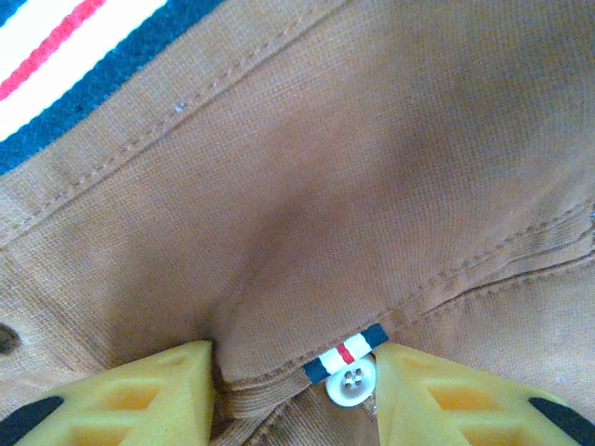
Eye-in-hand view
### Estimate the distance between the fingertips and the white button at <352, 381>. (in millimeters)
Looks like 16 millimeters.

